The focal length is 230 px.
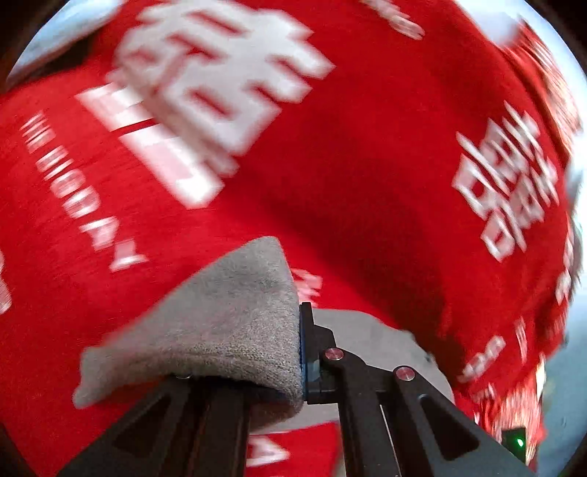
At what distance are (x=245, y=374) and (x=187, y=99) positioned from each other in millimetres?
283

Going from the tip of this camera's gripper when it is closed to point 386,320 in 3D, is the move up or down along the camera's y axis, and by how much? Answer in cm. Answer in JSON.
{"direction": "down", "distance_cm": 7.4}

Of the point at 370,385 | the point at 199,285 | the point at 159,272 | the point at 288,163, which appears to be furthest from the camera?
the point at 288,163

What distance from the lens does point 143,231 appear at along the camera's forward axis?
0.559 ft

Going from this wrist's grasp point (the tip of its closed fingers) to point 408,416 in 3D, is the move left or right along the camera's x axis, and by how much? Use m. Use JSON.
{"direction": "right", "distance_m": 0.034}

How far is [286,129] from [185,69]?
0.154m

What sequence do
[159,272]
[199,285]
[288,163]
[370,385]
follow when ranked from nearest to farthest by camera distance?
[370,385], [199,285], [159,272], [288,163]

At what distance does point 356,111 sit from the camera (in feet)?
0.638

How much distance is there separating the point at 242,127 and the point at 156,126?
124 millimetres

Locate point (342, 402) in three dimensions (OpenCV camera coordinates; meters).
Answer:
(0.015, 0.048, 0.057)

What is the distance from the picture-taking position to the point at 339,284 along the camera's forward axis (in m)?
0.282

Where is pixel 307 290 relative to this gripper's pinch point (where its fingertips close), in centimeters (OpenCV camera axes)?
(1.6, 1.3, 12.0)

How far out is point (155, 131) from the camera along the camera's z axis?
8.69 inches

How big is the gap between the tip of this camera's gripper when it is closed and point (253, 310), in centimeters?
4.2

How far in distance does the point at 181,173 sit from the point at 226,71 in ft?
0.429

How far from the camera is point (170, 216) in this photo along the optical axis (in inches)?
7.75

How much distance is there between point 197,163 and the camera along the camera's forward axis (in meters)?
0.245

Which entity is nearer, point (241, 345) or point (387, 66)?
point (241, 345)

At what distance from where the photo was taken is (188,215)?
0.694ft

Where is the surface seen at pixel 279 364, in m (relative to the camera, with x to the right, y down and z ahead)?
(-0.004, 0.037, 0.065)

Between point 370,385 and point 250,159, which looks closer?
point 370,385

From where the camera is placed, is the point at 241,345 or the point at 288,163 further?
the point at 288,163

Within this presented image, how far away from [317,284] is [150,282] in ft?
0.596

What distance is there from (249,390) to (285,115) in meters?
0.238

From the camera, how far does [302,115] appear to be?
20.6 centimetres

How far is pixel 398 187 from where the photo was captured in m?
0.221

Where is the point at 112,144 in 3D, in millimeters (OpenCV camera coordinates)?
(-208, -120, 175)
